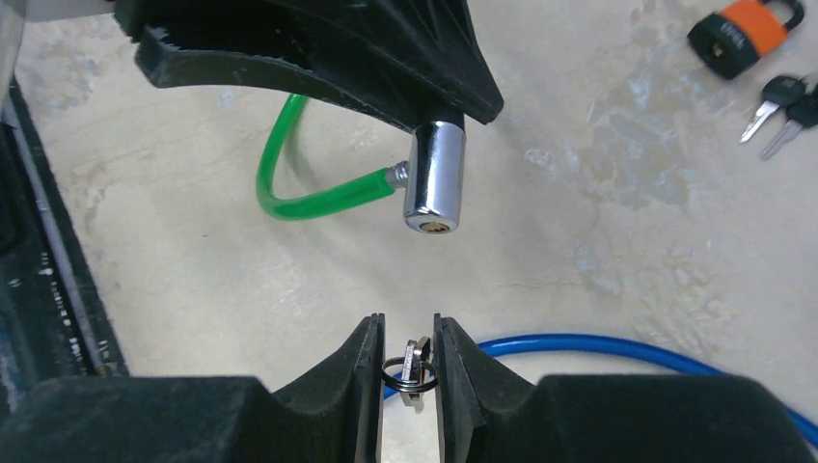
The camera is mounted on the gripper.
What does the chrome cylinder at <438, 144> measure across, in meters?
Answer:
0.020 meters
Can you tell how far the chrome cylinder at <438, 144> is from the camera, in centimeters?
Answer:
15.8 centimeters
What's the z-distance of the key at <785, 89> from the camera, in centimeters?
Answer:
28.5 centimeters
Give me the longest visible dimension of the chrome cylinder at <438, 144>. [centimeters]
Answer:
4.3 centimeters
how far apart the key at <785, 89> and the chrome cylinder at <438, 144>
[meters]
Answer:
0.284 meters
